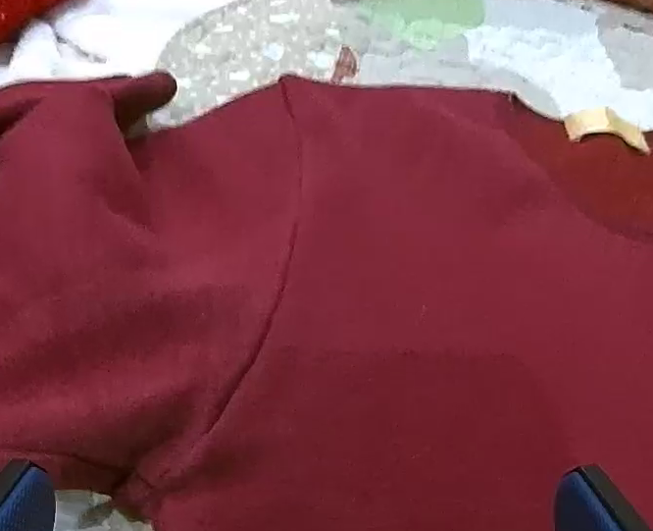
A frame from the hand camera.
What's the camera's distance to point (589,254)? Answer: 212 millimetres
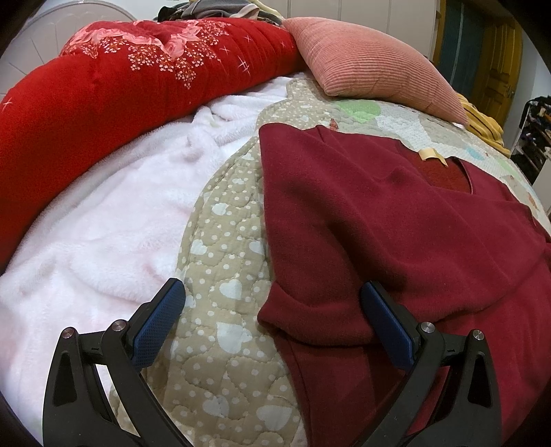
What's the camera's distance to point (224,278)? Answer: 113 millimetres
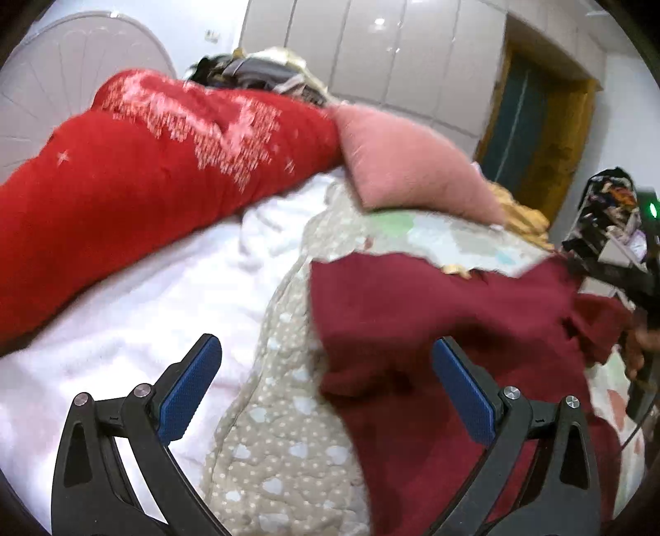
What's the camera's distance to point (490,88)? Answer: 1321 millimetres
